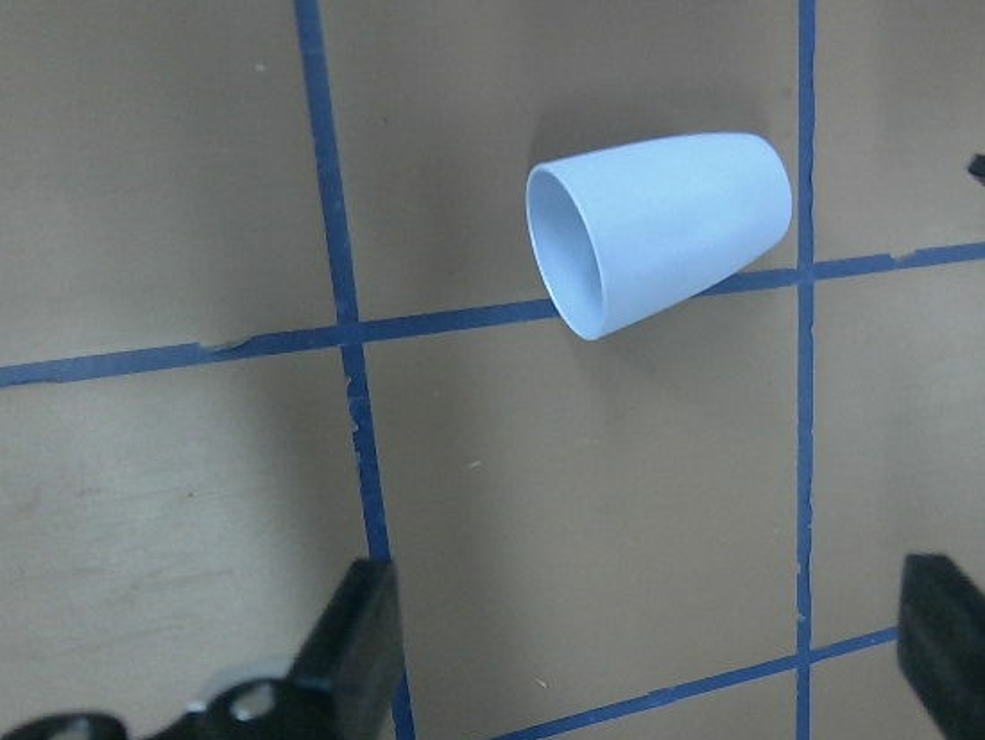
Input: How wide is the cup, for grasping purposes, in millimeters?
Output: about 70 mm
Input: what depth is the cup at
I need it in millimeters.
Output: about 341 mm
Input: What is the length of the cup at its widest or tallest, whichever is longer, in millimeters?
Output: about 119 mm
